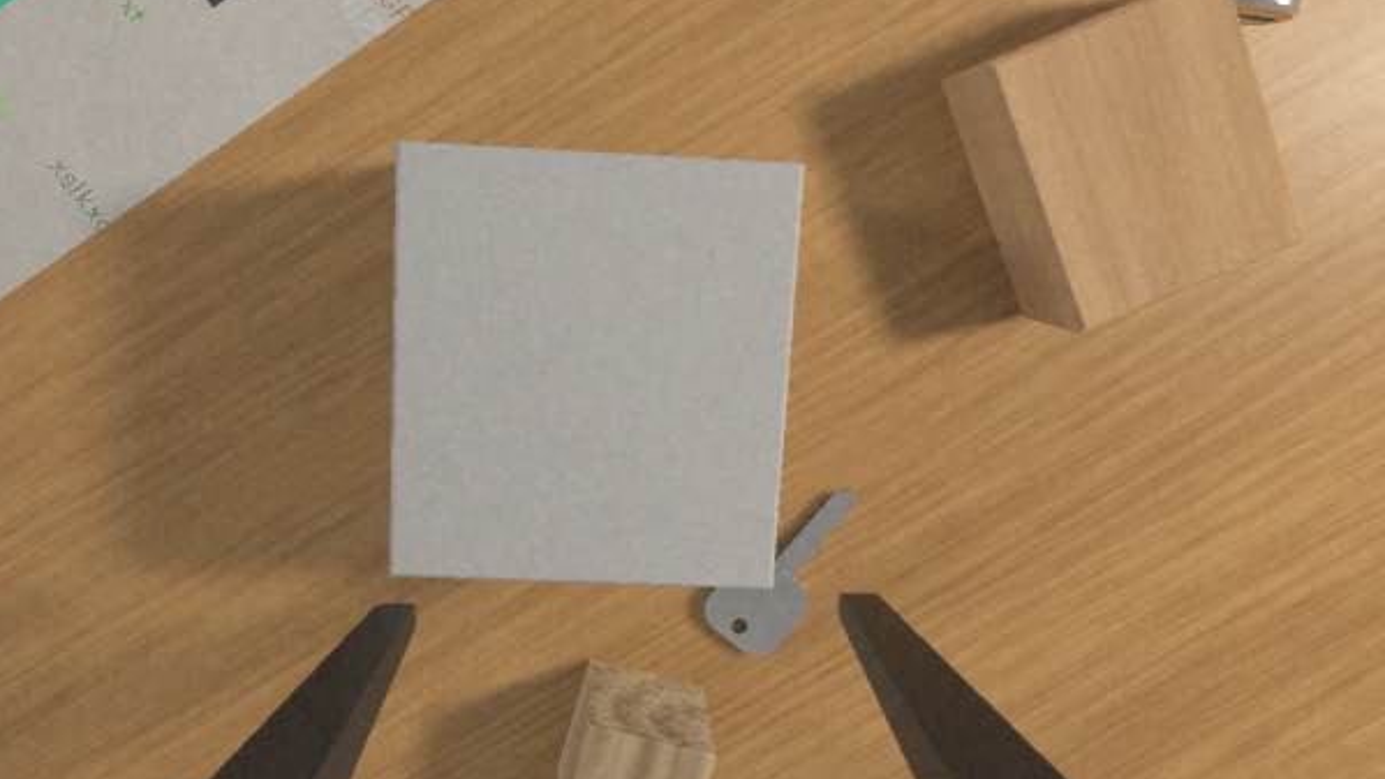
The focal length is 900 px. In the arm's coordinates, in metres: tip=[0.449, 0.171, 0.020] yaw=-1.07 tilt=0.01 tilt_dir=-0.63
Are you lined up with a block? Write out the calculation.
Block: at (634, 766)
Spot straight below the gripper: (627, 584)
Offset right in the image ~ 0.002 m
Offset up in the image ~ -0.051 m
Image right, in the arm's axes = (cos(yaw), sin(yaw)) = (cos(-1.07), sin(-1.07)) = (0.480, -0.877)
Image up, in the arm's axes = (-sin(yaw), cos(yaw)) = (0.877, 0.480)
Move = offset right * image right + offset up * image up = 0.002 * (0.480, -0.877) + (-0.051) * (0.877, 0.480) = (-0.044, -0.026) m
Goal = tip + move = (0.449, 0.171) + (-0.044, -0.026) = (0.405, 0.145) m
Length of the move = sqrt((-0.044)**2 + (-0.026)**2) = 0.051 m
Lined up (within 0.02 m)? 0.051 >= 0.02, so no
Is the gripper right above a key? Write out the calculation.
Key: at (787, 595)
Spot straight below the gripper: (627, 584)
Offset right in the image ~ 0.040 m
Offset up in the image ~ -0.025 m
Image right, in the arm's axes = (cos(yaw), sin(yaw)) = (cos(-1.07), sin(-1.07)) = (0.480, -0.877)
Image up, in the arm's axes = (-sin(yaw), cos(yaw)) = (0.877, 0.480)
Move = offset right * image right + offset up * image up = 0.040 * (0.480, -0.877) + (-0.025) * (0.877, 0.480) = (-0.003, -0.047) m
Goal = tip + move = (0.449, 0.171) + (-0.003, -0.047) = (0.446, 0.124) m
Length of the move = sqrt((-0.003)**2 + (-0.047)**2) = 0.047 m
Lined up (within 0.02 m)? 0.047 >= 0.02, so no
